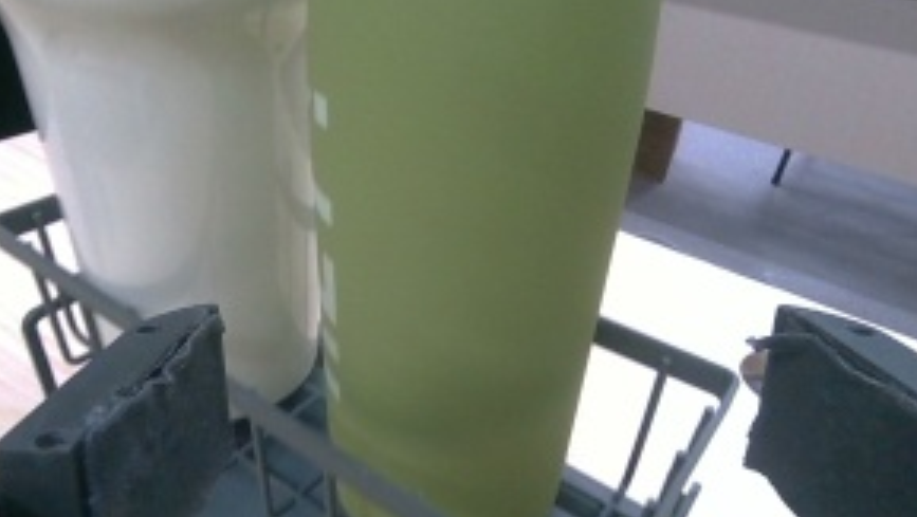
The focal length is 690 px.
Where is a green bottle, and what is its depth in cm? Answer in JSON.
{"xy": [483, 11], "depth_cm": 10.7}
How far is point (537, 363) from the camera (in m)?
0.150
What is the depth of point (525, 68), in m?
0.112
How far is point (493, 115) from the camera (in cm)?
11.6
